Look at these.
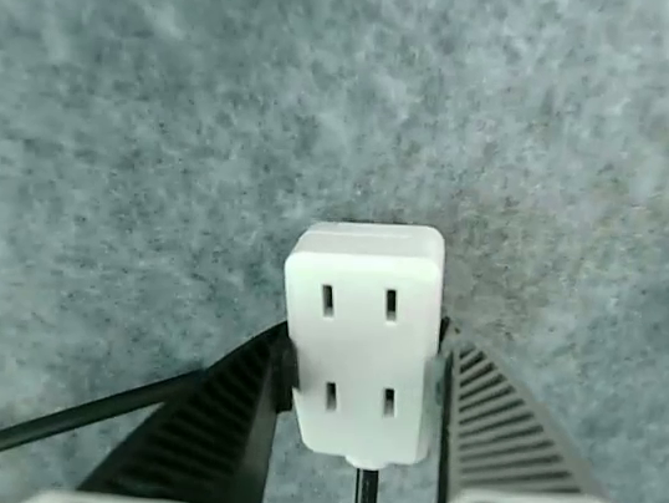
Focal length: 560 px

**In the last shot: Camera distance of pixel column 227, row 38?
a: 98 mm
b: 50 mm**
a

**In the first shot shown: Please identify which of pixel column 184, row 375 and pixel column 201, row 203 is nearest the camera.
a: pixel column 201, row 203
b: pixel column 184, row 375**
a

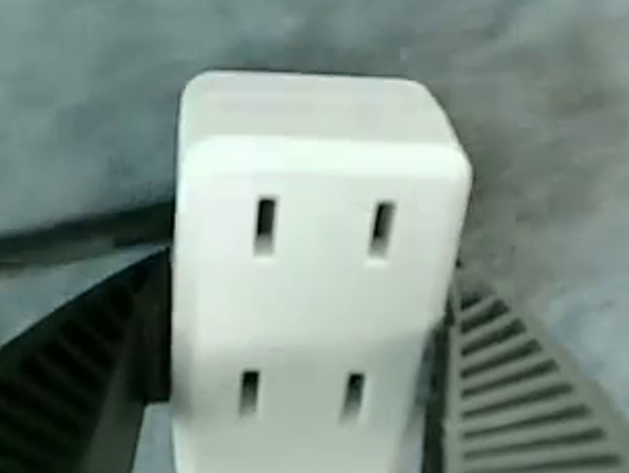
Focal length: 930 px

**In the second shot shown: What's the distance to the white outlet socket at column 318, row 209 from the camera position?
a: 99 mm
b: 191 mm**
a

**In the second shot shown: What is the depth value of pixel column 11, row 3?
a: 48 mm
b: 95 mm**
b

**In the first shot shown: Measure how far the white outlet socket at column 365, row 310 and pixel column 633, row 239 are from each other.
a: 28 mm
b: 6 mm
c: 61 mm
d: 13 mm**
c

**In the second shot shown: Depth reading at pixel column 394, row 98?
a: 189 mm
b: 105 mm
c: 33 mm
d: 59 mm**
b

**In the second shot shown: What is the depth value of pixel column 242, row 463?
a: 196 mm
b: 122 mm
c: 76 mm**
b

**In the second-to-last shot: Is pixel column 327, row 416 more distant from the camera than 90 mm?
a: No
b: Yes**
b

